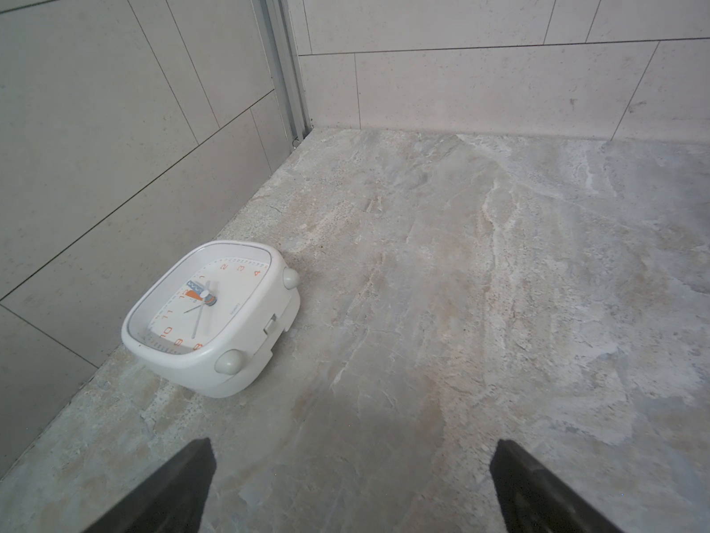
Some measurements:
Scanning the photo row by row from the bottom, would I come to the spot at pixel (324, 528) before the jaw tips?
yes
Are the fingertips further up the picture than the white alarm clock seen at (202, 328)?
no
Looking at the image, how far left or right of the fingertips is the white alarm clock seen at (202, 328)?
left 0.086 m
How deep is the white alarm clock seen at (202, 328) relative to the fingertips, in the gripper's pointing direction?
0.085 m
